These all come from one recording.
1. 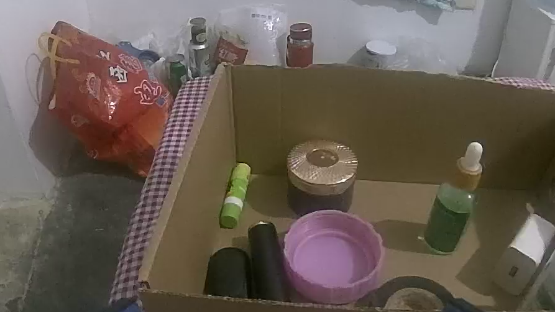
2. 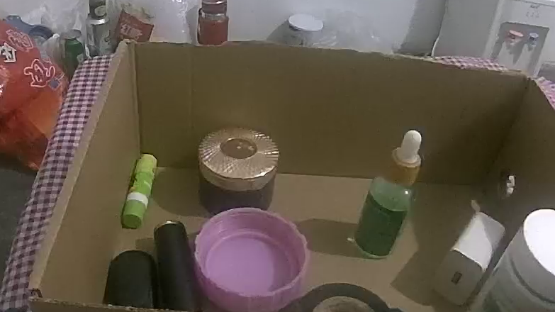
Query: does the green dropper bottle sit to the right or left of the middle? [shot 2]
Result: right
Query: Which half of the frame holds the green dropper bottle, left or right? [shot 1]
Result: right
